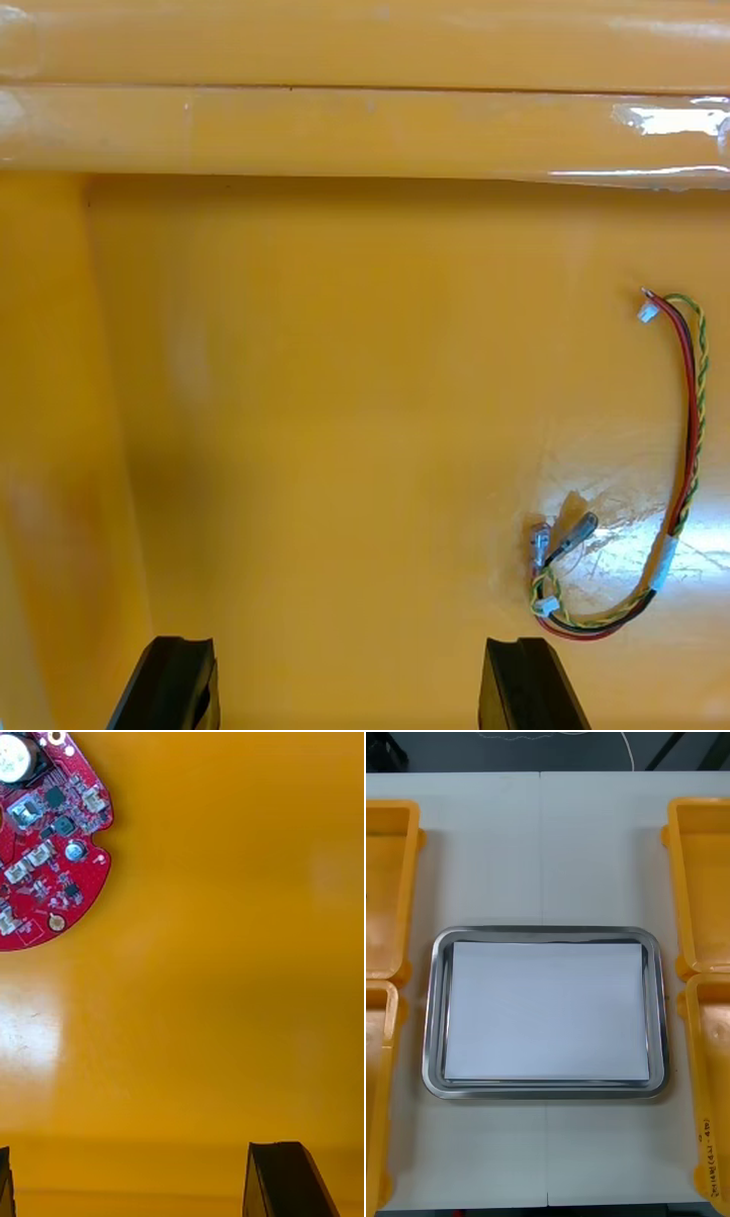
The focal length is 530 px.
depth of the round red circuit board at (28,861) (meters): 0.191
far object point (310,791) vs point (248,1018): point (248,1018)
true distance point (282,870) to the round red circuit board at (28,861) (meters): 0.102
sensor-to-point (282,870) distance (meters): 0.215
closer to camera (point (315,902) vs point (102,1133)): point (315,902)
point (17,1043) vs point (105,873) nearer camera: point (105,873)
